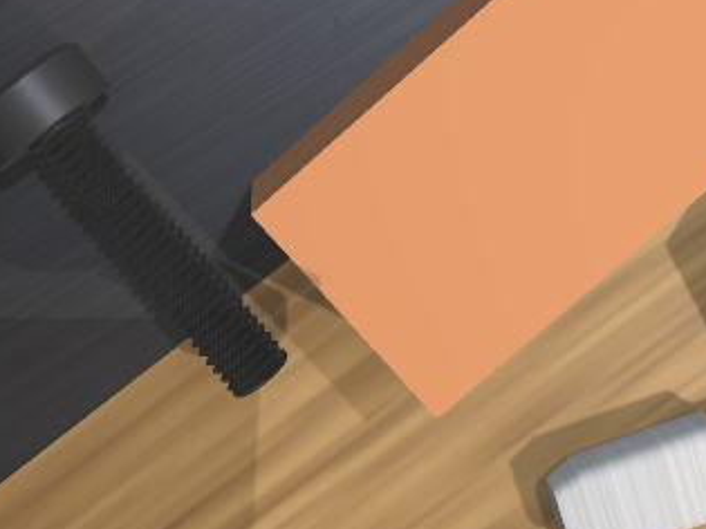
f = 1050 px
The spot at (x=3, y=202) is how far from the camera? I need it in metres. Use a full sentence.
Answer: Looking through the camera, the spot at (x=3, y=202) is about 0.180 metres away.
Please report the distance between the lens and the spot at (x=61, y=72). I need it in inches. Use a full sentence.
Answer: The z-distance from the camera to the spot at (x=61, y=72) is 6.2 inches.
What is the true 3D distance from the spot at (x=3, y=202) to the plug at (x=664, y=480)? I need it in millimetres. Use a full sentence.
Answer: The actual distance between the spot at (x=3, y=202) and the plug at (x=664, y=480) is close to 126 millimetres.
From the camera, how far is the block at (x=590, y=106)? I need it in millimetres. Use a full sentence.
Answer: The estimated depth of the block at (x=590, y=106) from the camera is 146 millimetres.
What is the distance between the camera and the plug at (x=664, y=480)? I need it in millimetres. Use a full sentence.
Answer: The camera sees the plug at (x=664, y=480) at a depth of 189 millimetres.
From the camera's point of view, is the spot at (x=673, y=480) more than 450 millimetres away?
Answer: No
